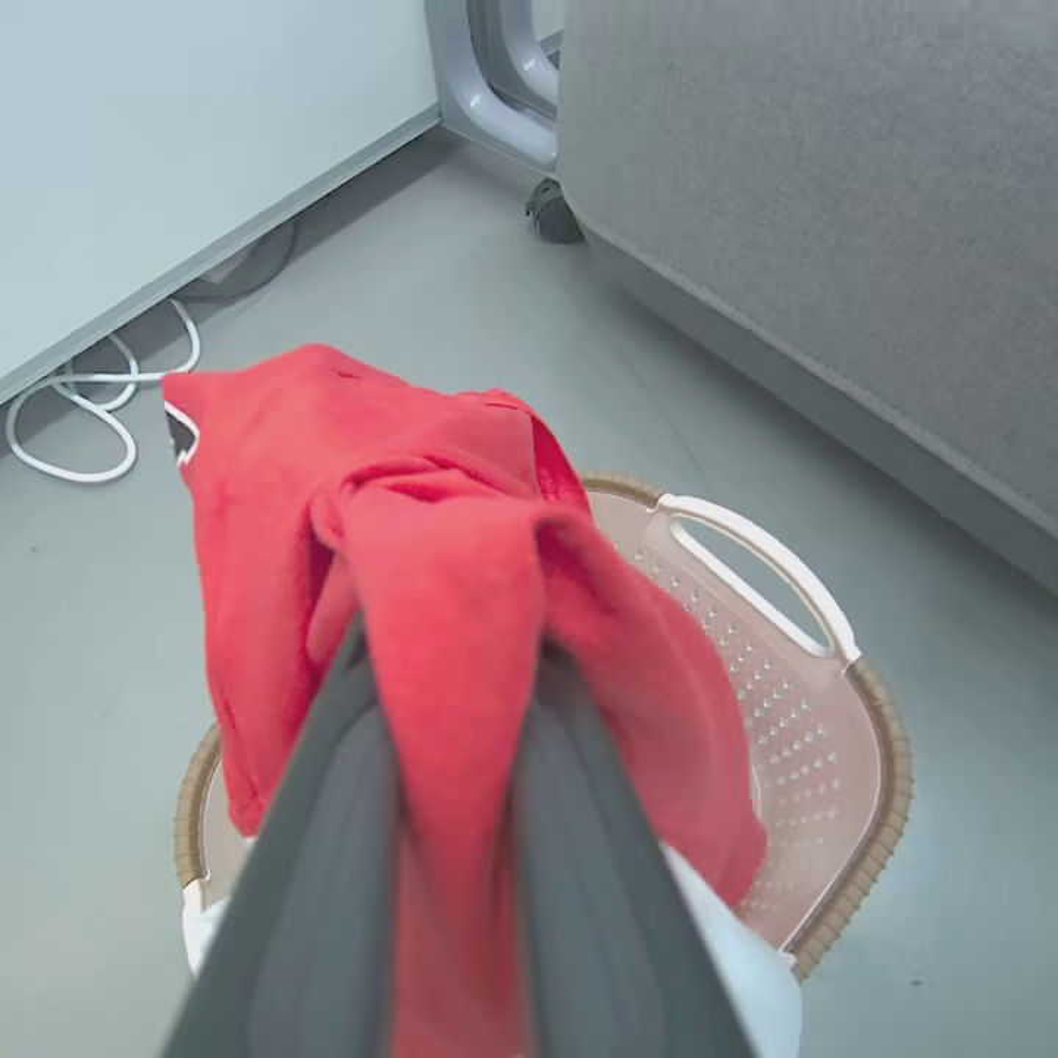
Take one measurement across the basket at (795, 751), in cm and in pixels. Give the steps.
Physical size: about 17.6 cm
Edges: (706, 502), (853, 913)
Size in the image = sqrt((853 - 706)^2 + (913 - 502)^2) = 436 px
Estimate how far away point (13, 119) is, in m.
0.47
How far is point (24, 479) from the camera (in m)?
0.62
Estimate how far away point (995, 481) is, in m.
0.37
